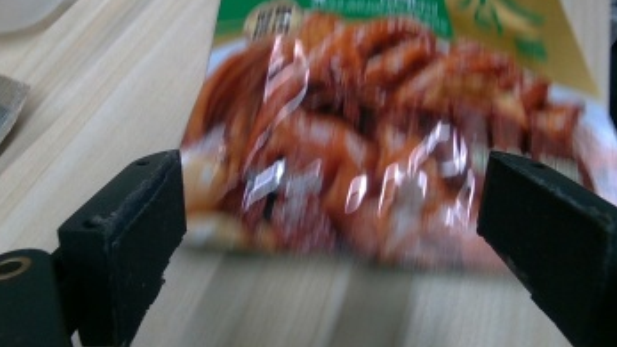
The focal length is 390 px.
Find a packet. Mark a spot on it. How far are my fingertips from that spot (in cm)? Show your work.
Where the fingertips would meet: pixel (331, 173), depth ≈ 11.4 cm
Packet: pixel (310, 121), depth ≈ 13.8 cm
Ahead = object depth - fingertip depth = 13.8 - 11.4 = 2.4 cm
Right of the fingertips ≈ -0.6 cm
Down from the fingertips ≈ -1.7 cm
Distance = sqrt(ahead^2 + right^2 + down^2) = sqrt(2.4^2 + (-0.6)^2 + (-1.7)^2) = 3.0 cm
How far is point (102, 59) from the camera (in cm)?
15.7
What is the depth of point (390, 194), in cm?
12.9
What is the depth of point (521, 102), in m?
0.150
